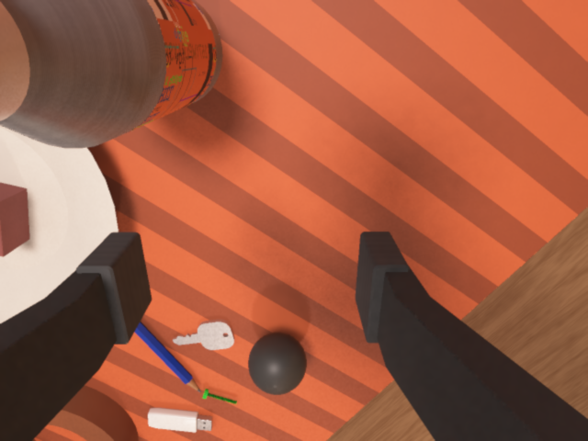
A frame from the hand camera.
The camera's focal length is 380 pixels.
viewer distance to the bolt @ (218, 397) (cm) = 29.4
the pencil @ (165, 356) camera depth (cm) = 27.5
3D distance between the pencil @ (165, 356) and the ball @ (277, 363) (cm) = 9.1
